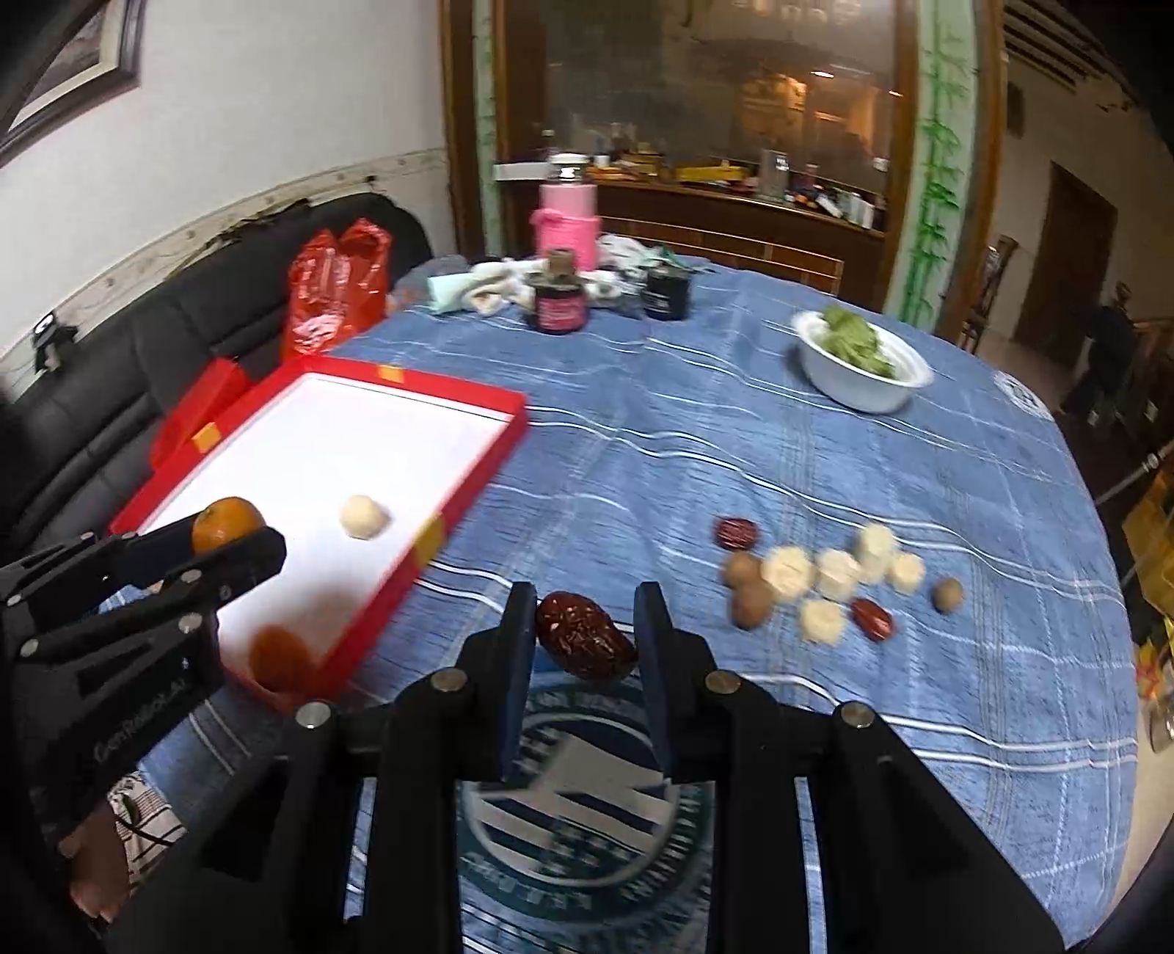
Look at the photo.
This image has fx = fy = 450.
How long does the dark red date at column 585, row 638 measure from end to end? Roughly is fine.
3cm.
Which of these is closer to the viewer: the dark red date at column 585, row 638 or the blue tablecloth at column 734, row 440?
The dark red date.
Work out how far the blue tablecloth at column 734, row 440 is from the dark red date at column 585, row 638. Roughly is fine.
25cm.
